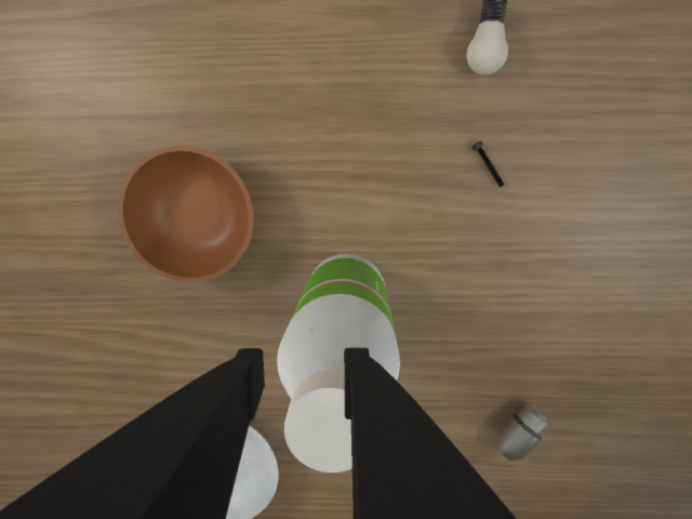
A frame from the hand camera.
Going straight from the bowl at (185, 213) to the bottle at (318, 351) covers 17.1 centimeters.
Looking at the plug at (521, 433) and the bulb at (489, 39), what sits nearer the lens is the bulb.
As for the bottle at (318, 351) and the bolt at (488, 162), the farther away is the bolt.
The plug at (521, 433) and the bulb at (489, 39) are 24.7 centimeters apart.
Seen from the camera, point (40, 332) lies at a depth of 31.6 centimeters.
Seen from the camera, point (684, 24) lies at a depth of 26.3 centimeters.
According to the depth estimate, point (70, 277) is 30.7 centimeters from the camera.
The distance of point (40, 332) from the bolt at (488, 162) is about 32.9 centimeters.
